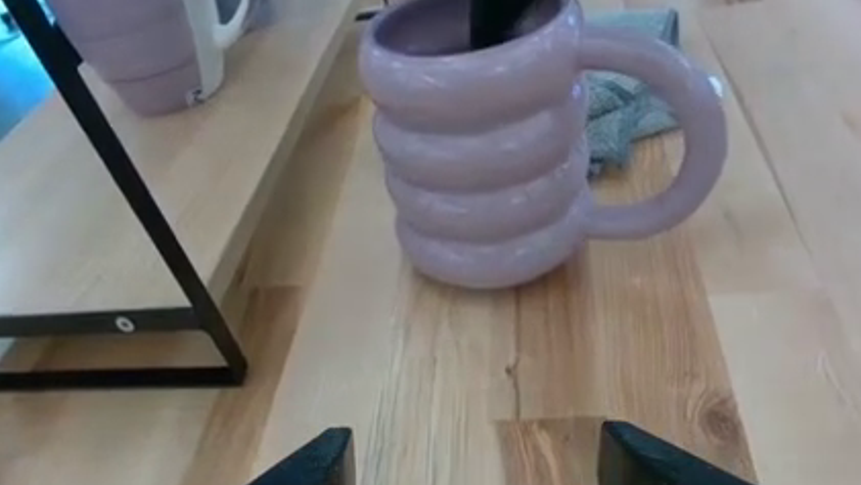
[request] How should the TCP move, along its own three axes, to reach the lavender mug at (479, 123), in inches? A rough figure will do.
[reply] right: 1 in, up: 2 in, forward: 6 in
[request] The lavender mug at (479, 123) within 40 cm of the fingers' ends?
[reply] yes
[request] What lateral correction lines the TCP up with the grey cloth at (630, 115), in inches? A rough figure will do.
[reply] right: 4 in
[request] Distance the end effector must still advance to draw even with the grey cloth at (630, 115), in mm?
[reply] 275 mm
